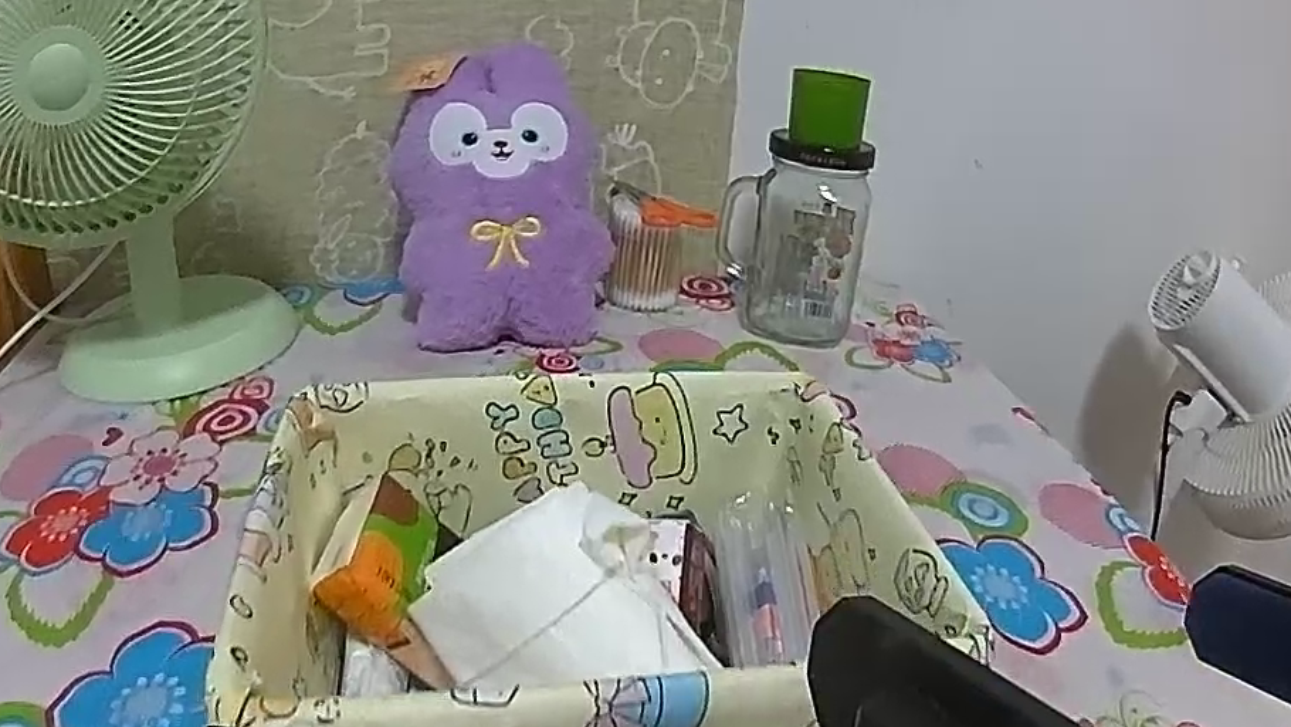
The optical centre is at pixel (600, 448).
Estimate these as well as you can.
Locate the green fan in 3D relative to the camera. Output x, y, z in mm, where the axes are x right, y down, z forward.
(-260, -219, 326)
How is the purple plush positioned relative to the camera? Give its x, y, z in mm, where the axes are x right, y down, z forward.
(-67, -149, 528)
